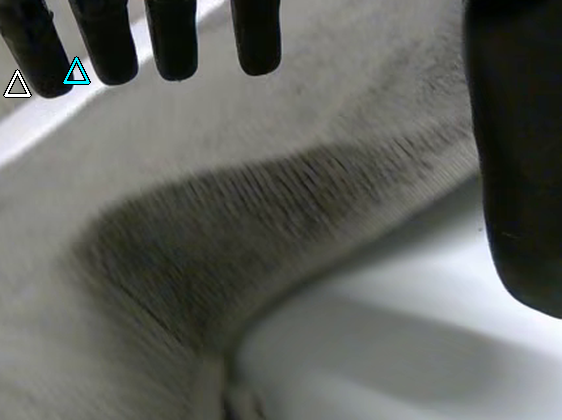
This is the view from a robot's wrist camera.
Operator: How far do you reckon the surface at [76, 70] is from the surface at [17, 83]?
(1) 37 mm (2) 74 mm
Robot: 2
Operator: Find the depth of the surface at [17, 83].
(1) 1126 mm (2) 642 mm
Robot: 2
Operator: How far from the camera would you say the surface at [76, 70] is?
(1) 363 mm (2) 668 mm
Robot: 2
